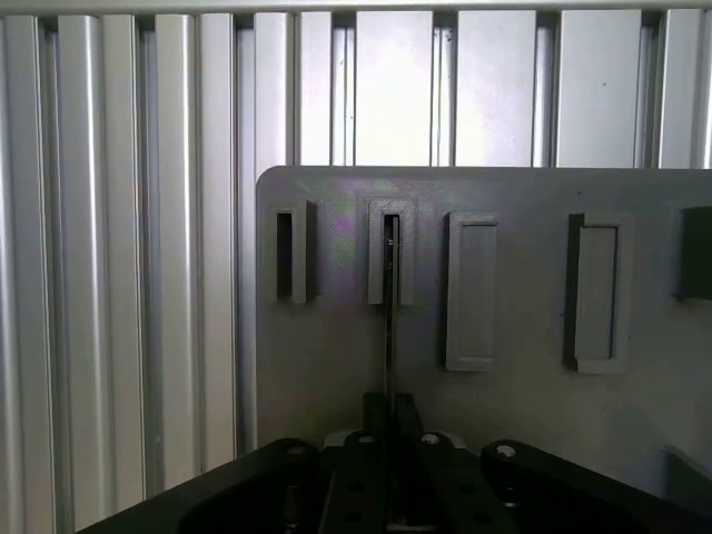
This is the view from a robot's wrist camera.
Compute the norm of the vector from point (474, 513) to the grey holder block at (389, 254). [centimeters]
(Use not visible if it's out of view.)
9.3
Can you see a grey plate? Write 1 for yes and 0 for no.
1
